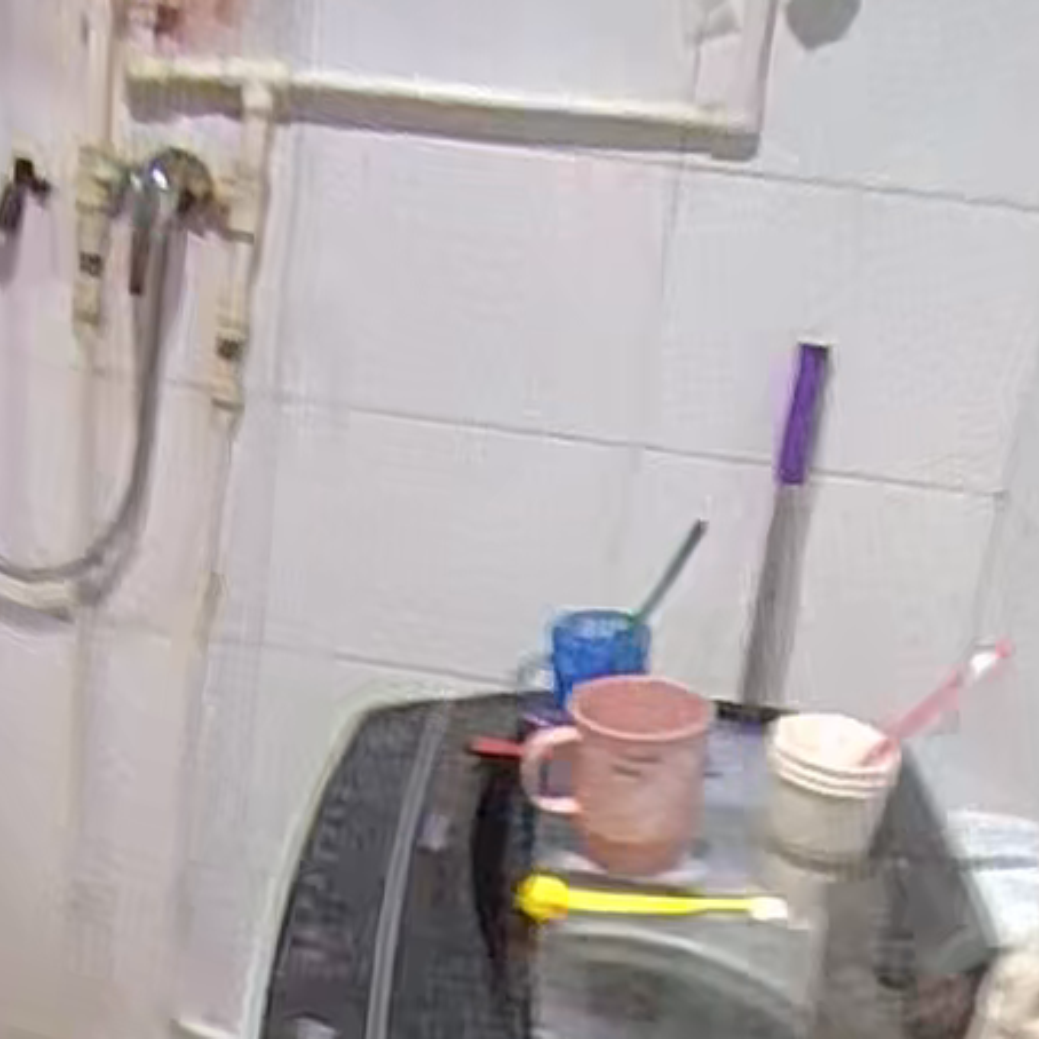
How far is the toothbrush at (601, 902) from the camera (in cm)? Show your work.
Edges: (515, 900), (783, 900)
Actual size across the view ≈ 15.9 cm
Apparent size = 783 - 515 = 268 px
Focal length ≈ 1590 px
Distance = focal length * actual size / apparent size = 1590 * 15.9 / 268 = 94.3 cm
